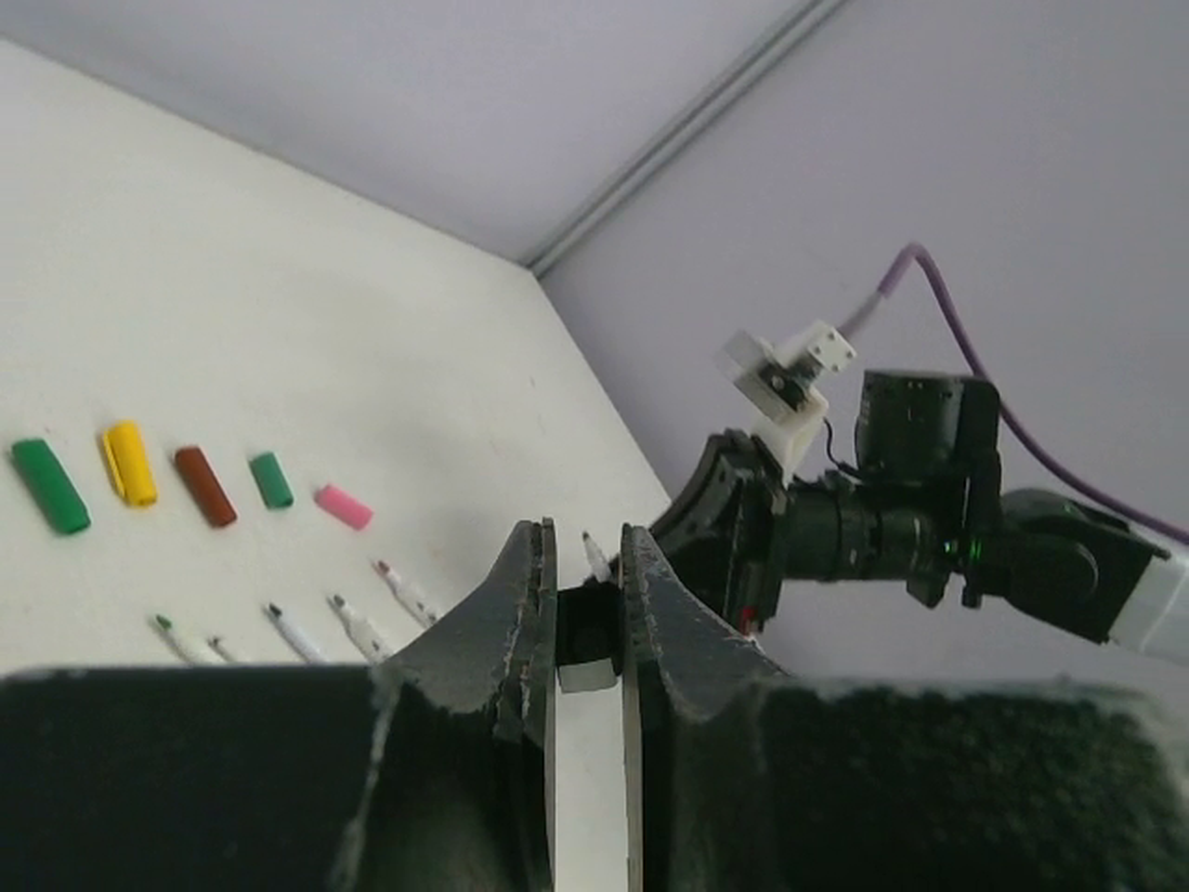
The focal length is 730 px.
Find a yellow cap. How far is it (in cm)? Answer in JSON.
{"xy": [121, 441], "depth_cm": 32.4}
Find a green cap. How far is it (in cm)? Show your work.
Position in the image: (34, 459)
Edge pixels: (23, 440), (77, 531)
Apparent size = √((77 - 23)² + (531 - 440)²) = 106 px
Real size ≈ 4.4 cm
Distance from the camera = focal length · real size / apparent size = 730 · 4.4 / 106 = 30.3 cm
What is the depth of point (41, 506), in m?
0.29
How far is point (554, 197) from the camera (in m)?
0.88
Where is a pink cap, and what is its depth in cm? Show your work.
Position in the image: (331, 500)
Edge pixels: (320, 491), (366, 522)
Apparent size = √((366 - 320)² + (522 - 491)²) = 55 px
Real size ≈ 3.1 cm
Distance from the camera = focal length · real size / apparent size = 730 · 3.1 / 55 = 41.1 cm
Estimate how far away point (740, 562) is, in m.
0.39
